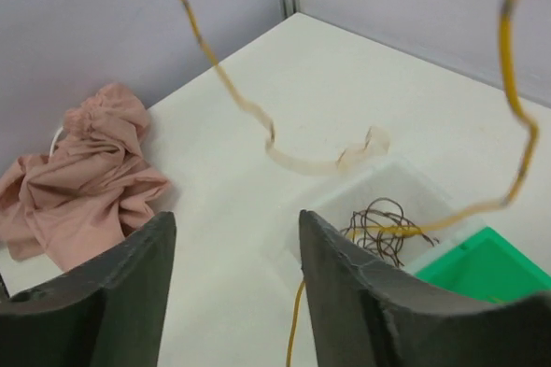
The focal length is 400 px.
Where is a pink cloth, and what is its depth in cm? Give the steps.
Location: (63, 207)
Endpoints: (12, 257), (149, 125)
Span in the image = sqrt((149 - 12)^2 + (257 - 125)^2) = 190 px
Actual span: about 27.5 cm
Depth = focal length * actual span / span in the image = 400 * 27.5 / 190 = 57.9 cm
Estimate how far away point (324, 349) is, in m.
0.10
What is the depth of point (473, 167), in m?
0.51
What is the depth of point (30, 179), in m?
0.53
